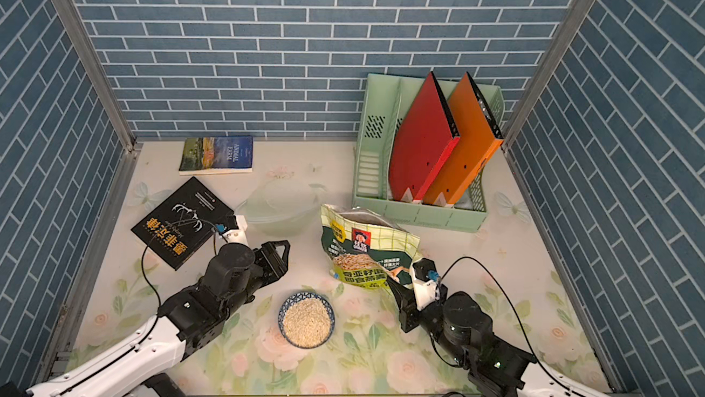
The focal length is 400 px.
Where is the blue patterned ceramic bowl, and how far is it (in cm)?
(306, 320), 81.0 cm
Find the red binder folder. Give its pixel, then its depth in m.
(430, 126), 0.829 m
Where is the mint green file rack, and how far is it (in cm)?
(386, 96), 104.1 cm
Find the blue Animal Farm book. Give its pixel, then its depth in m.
(200, 154), 1.186 m
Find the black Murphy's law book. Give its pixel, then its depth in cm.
(176, 228), 98.7 cm
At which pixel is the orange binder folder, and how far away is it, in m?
(474, 124), 0.878 m
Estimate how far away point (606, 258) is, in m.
0.87
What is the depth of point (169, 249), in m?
0.97
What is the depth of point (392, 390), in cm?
79.2
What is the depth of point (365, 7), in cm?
94.1
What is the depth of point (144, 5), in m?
0.94
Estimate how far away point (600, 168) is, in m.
0.89
